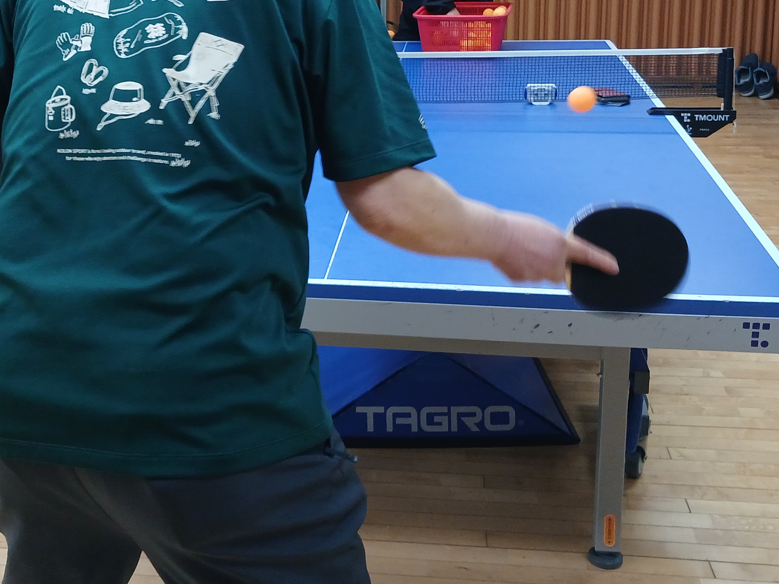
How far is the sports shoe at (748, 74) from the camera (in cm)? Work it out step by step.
Opposite edges: (751, 52), (744, 96)
Actual size across the view ≈ 27.9 cm
Size in pixels = sqrt((751 - 744)^2 + (96 - 52)^2) = 45 px
Focal length ≈ 1130 px
Distance = focal length * actual size / size in pixels = 1130 * 27.9 / 45 = 700.6 cm
